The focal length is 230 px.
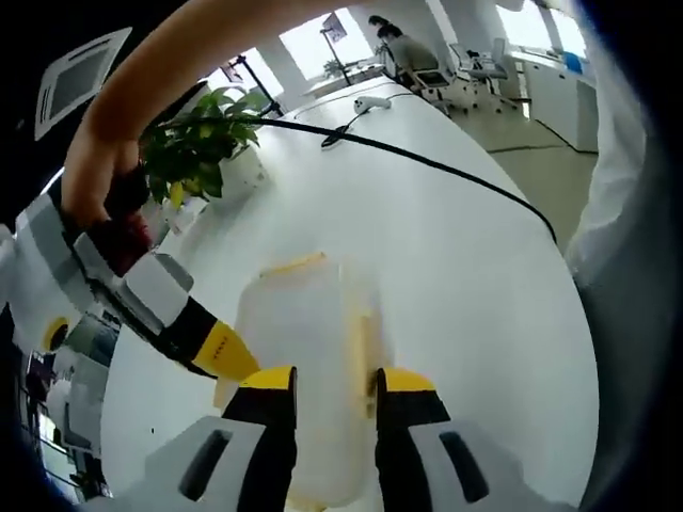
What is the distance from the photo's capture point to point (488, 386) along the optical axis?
12.3 cm

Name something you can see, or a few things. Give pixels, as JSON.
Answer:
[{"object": "black cable", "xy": [427, 160]}]

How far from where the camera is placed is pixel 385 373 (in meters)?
0.100

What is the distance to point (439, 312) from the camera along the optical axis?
180mm

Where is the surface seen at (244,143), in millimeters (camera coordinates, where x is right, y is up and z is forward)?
(-230, 297, 466)

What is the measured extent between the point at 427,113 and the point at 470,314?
0.513m

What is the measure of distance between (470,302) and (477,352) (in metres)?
0.045

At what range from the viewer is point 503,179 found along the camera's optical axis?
0.745 feet

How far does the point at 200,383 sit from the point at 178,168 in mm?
424

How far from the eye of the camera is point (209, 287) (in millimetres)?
371

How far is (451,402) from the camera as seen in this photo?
13.0 centimetres

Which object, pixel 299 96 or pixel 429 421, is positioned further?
pixel 299 96

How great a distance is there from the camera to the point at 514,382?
0.113 meters

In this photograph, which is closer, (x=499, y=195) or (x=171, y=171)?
(x=499, y=195)

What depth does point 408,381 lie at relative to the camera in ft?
0.300

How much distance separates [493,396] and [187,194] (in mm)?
577

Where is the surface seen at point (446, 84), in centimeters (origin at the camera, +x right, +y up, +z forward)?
(131.9, 217.8, 184.9)

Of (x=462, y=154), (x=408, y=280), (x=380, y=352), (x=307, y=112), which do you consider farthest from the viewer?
(x=307, y=112)
